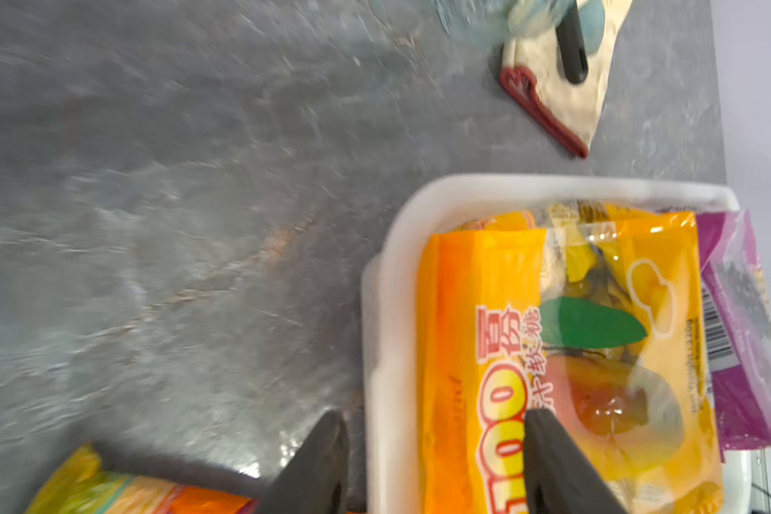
On the horizontal axis of the image, the gripper is positioned relative to the fruit bag at (560, 301) on the left.
The vertical direction in the picture that takes the fruit bag at (560, 301) to the white basket at (454, 200) is up.
